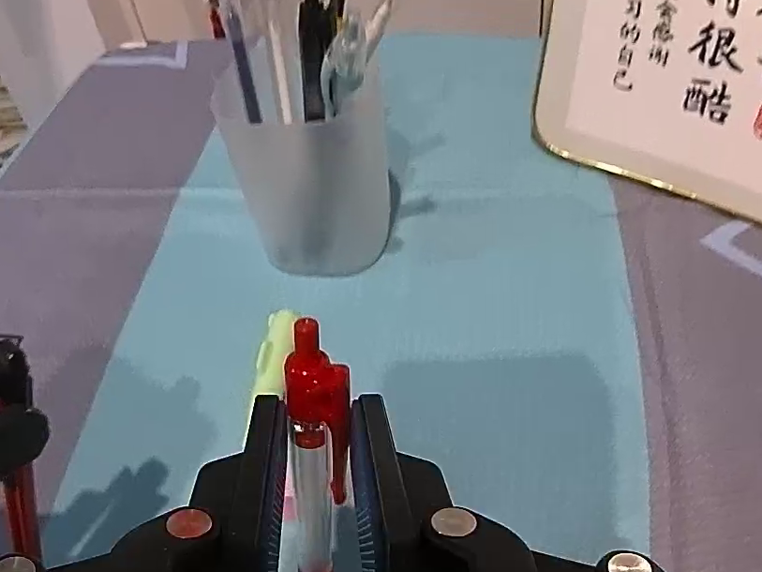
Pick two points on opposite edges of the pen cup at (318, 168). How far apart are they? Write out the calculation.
Actual span ≈ 6.6 cm
Edges: (236, 175), (386, 164)
Span in the image = √((386 − 236)² + (175 − 164)²) = 150 px
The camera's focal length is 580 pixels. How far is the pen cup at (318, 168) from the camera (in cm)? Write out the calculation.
Distance from the camera = focal length × actual span ÷ span in the image = 580 × 6.6 ÷ 150 = 25.5 cm
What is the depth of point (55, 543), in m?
0.214
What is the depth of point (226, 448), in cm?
23.6
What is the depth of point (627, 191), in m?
0.291
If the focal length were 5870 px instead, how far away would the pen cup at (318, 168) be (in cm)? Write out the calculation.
Distance from the camera = focal length × actual span ÷ span in the image = 5870 × 6.6 ÷ 150 = 258.3 cm
